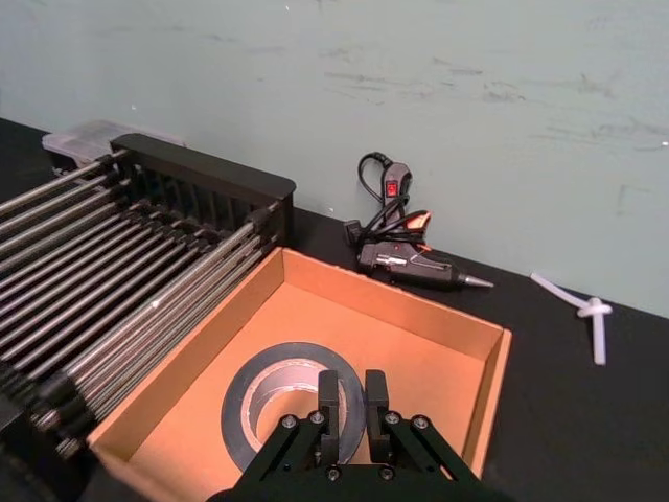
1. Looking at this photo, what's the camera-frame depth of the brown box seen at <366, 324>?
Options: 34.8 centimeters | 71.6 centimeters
34.8 centimeters
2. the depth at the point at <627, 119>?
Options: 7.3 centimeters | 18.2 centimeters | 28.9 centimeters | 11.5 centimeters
28.9 centimeters
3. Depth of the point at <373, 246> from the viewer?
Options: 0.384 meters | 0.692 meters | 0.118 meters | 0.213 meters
0.384 meters
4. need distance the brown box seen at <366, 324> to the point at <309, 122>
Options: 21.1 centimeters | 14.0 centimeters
21.1 centimeters
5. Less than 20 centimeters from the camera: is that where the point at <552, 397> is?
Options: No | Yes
No
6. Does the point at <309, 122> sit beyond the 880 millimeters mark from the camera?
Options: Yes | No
No
